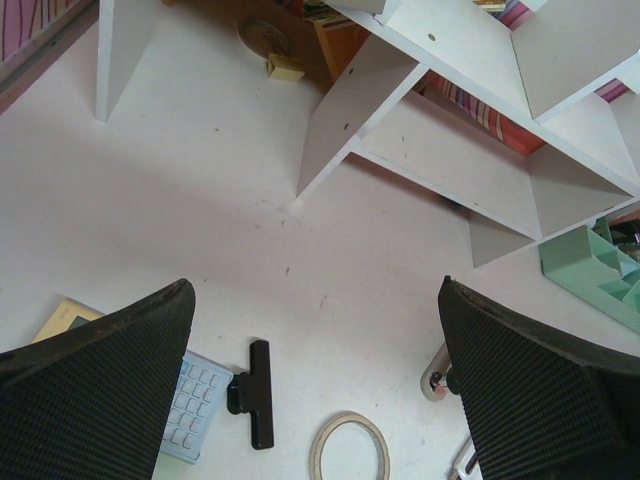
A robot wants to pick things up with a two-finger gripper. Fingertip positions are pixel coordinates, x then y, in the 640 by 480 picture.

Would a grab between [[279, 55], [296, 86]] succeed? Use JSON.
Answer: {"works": true}

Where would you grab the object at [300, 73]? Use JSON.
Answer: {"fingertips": [[273, 50], [282, 88]]}

